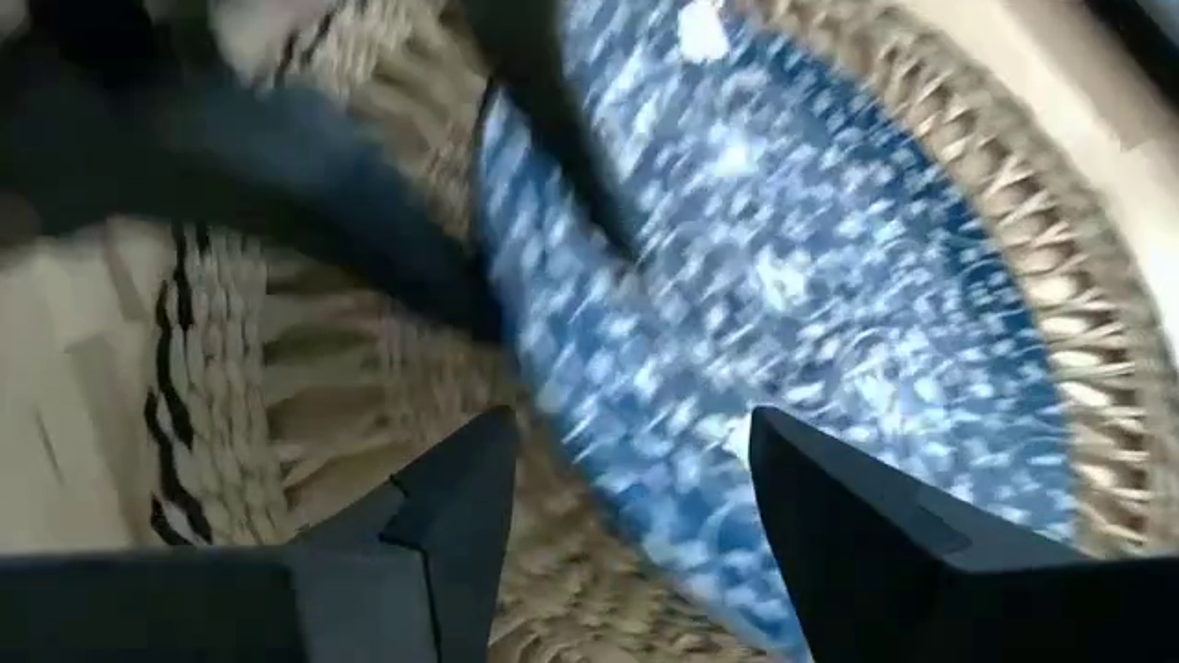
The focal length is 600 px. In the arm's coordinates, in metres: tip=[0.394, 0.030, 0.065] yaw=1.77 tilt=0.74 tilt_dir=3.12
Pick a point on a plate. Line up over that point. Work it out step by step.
Plate: at (820, 297)
Where the gripper would land: (572, 484)
Gap right in the picture ~ 0.091 m
Gap up in the picture ~ 0.069 m
Picture right, in the arm's axes = (cos(yaw), sin(yaw)) = (cos(1.77), sin(1.77)) = (-0.198, 0.980)
Picture up, in the arm's axes = (-sin(yaw), cos(yaw)) = (-0.980, -0.198)
Move = gap right * picture right + gap up * picture up = 0.091 * (-0.198, 0.980) + 0.069 * (-0.980, -0.198) = (-0.086, 0.076) m
New position = tip + move = (0.394, 0.030) + (-0.086, 0.076) = (0.308, 0.106) m
Distance to move = sqrt((-0.086)**2 + 0.076**2) = 0.115 m
Lined up before moving (within 0.02 m)? 0.115 >= 0.02, so no
